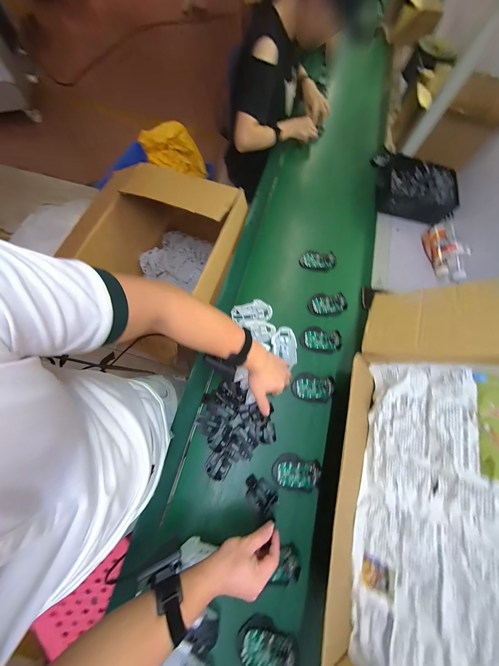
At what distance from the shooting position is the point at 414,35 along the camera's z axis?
39.90 inches

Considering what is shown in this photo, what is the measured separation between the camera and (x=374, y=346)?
0.454 meters

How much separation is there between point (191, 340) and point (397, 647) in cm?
55.8

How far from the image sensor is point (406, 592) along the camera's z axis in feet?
1.139

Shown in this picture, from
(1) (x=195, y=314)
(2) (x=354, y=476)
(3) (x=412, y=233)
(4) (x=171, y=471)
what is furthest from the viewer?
(3) (x=412, y=233)

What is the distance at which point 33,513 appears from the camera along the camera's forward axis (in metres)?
0.181

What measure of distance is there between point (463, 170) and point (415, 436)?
1.010 metres

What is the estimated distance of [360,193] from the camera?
33.37 inches

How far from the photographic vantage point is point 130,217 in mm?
721

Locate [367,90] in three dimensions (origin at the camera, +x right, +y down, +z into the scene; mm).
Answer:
(679, -1397, 1247)

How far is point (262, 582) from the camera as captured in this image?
35.4 centimetres

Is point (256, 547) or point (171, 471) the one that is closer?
point (256, 547)

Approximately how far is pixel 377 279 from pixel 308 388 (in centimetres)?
42.3

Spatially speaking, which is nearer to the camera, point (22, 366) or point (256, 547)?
point (22, 366)

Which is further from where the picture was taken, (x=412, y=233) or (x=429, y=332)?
(x=412, y=233)

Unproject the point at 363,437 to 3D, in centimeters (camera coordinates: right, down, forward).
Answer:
(24.7, 22.5, 46.8)

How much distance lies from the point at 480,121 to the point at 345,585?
129.1 centimetres

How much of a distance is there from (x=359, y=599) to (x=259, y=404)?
0.361m

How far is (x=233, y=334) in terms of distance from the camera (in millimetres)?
361

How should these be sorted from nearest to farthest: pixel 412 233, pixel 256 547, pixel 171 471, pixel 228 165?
pixel 256 547, pixel 171 471, pixel 412 233, pixel 228 165

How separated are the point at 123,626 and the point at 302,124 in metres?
1.351

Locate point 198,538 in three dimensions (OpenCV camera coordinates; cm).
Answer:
(-10.9, 43.8, 46.1)

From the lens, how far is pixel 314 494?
500 mm
